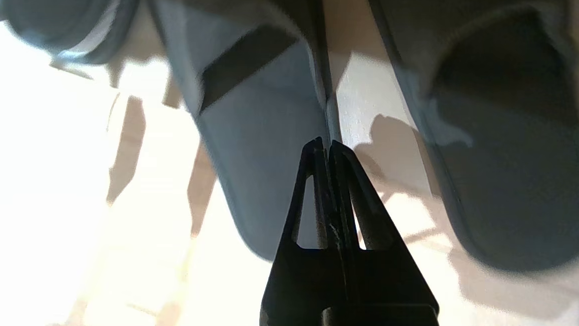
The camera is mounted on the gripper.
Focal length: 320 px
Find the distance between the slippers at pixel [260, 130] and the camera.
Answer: 7.7 in.
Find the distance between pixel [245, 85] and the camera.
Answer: 7.7 in.
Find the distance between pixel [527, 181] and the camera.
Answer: 6.6 in.
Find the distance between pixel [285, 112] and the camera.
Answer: 7.6 in.
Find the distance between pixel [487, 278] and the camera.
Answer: 10.7 in.
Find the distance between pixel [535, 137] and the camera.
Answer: 6.5 in.
